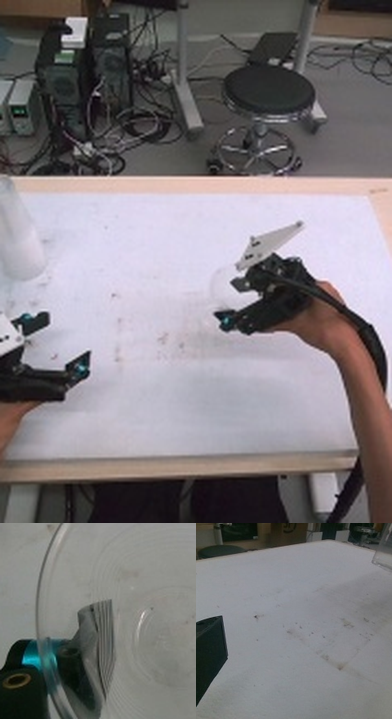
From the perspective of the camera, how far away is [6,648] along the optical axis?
22.2cm

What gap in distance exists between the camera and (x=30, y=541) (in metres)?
0.25

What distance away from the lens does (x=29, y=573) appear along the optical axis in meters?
0.24

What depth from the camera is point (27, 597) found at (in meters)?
0.23
